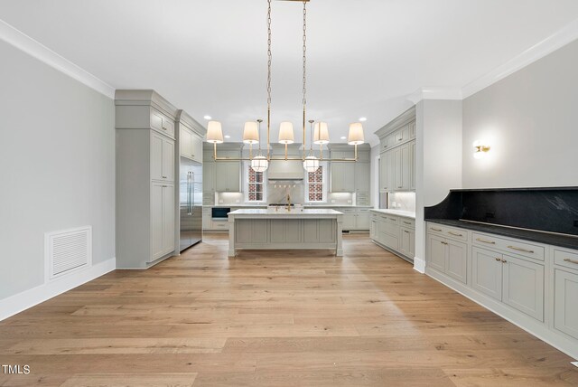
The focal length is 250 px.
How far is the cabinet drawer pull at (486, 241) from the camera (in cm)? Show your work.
Edges: (476, 239), (495, 243)
Actual size ~ 21.8 cm
Size in the image = sqrt((495 - 476)**2 + (243 - 239)**2) = 19 px
Distance from the camera = focal length * actual size / size in the image = 250 * 21.8 / 19 = 286.8 cm
